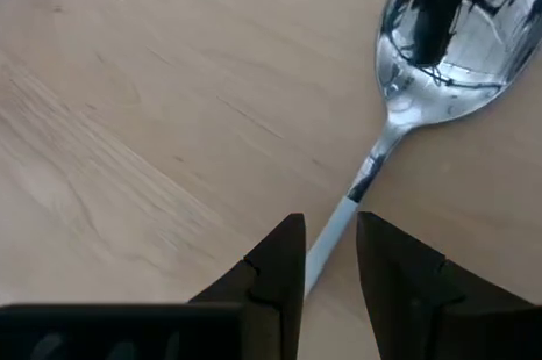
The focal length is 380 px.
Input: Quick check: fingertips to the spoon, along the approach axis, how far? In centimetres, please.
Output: 0.6 cm.
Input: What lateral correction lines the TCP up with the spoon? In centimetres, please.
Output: 3.5 cm right.
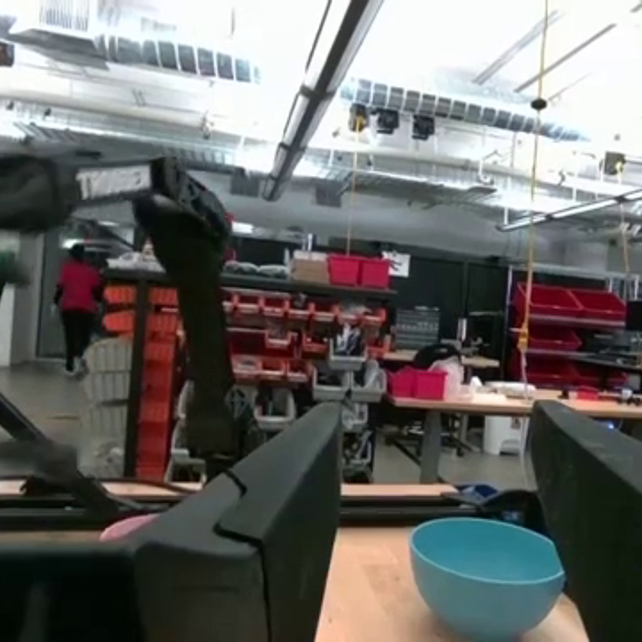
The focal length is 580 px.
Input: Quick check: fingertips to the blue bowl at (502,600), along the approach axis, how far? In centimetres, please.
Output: 27.2 cm.
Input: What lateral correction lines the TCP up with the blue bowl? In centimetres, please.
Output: 9.2 cm right.
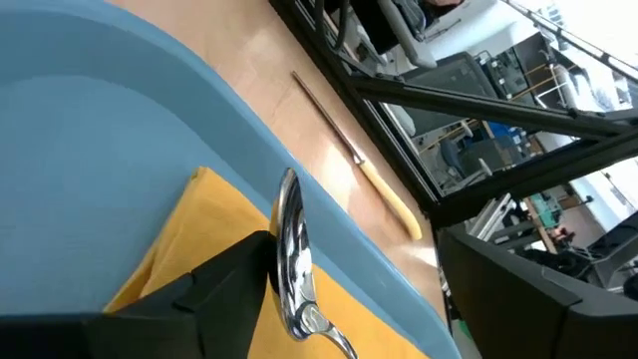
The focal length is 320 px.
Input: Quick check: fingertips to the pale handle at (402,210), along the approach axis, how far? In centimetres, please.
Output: 21.5 cm.
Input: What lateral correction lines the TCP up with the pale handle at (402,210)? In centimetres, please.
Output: 7.4 cm right.
